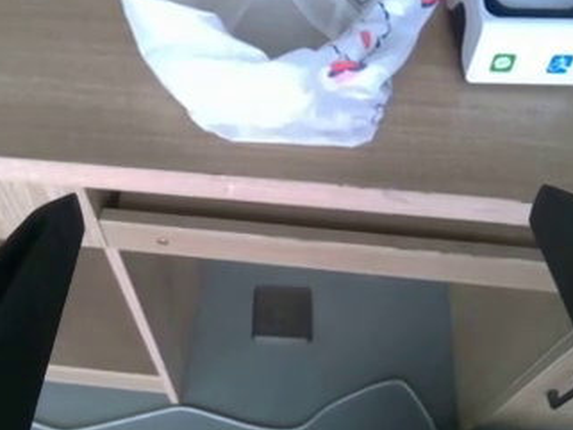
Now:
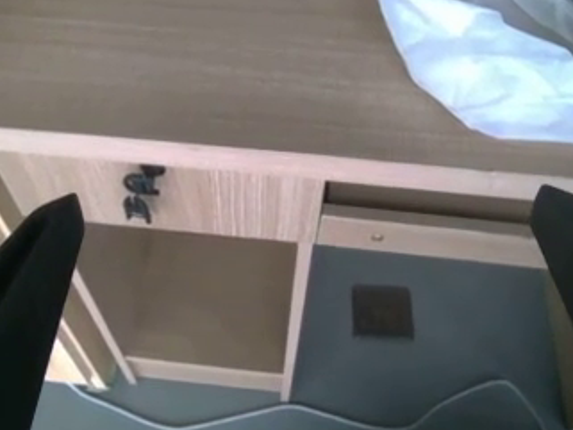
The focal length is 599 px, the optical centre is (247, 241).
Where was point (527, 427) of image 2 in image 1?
[417, 427]
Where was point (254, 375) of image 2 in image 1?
[129, 377]
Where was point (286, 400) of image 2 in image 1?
[176, 402]
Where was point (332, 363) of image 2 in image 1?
[228, 364]
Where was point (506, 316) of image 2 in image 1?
[406, 316]
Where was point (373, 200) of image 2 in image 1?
[154, 204]
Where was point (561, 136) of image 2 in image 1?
[293, 138]
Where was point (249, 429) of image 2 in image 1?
out of view
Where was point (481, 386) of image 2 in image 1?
[374, 386]
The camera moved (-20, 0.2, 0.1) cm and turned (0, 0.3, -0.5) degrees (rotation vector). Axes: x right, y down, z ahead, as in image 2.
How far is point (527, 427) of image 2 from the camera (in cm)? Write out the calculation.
In image 1: (417, 427)
Lens distortion: small
With the camera's turn undone = (417, 427) rotated by (0, -0.3, 0.5) degrees = (412, 428)
Parallax in x = 412 − 527 = -115 px
Pixels from centre = 412 − 247 = 165 px
Depth = (focal length × move right − pixels from centre × move ahead) ÷ parallax = (599 × (-20) − 165 × 0.1) ÷ (-115) = (-11980 − 16.5) ÷ (-115) = -11996.5 ÷ (-115) = 104.3 cm
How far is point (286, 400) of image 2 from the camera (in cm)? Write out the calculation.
In image 1: (176, 402)
Lens distortion: small
With the camera's turn undone = (176, 402) rotated by (0, -0.3, 0.5) degrees = (171, 401)
Parallax in x = 171 − 286 = -115 px
Pixels from centre = 171 − 247 = -76 px
Depth = (focal length × move right − pixels from centre × move ahead) ÷ parallax = (599 × (-20) − (-76) × 0.1) ÷ (-115) = (-11980 − (-7.6)) ÷ (-115) = -11972.4 ÷ (-115) = 104.1 cm
